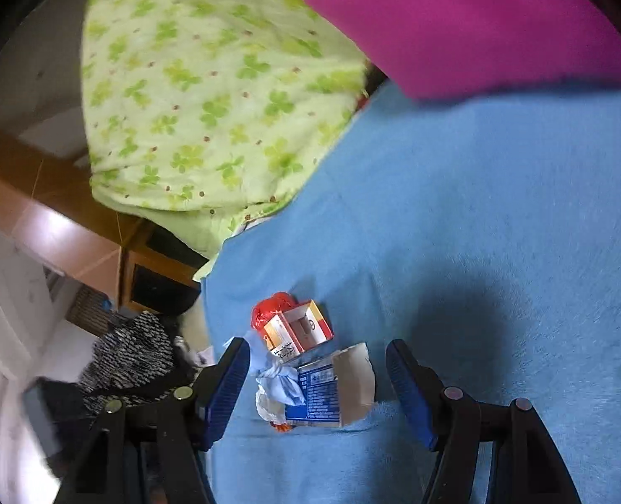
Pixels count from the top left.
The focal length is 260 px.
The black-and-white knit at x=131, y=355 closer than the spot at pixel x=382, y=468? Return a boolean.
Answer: false
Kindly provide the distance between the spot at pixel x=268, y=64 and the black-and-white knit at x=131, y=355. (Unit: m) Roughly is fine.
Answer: approx. 1.10 meters
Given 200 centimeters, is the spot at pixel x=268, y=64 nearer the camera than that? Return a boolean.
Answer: true
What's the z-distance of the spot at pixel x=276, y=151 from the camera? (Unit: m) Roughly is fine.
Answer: approx. 0.70 meters
